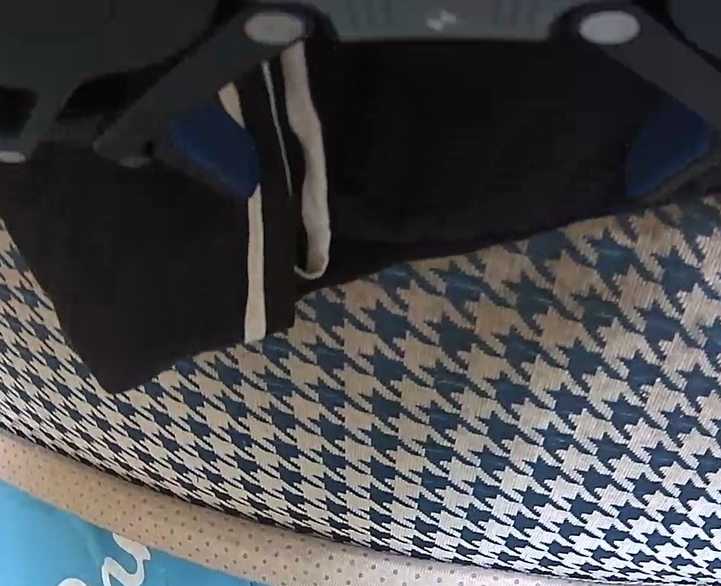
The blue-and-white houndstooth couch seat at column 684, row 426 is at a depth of 209 mm.
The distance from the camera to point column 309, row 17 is 64 mm.
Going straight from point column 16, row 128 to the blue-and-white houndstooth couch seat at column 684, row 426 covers 249 mm.
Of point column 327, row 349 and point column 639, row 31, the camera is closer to point column 639, row 31.
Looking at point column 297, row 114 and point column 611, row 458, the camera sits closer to point column 297, row 114.
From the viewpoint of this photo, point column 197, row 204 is 173 mm away.
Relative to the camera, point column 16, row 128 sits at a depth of 78 mm.
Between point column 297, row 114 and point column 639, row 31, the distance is 119 mm.
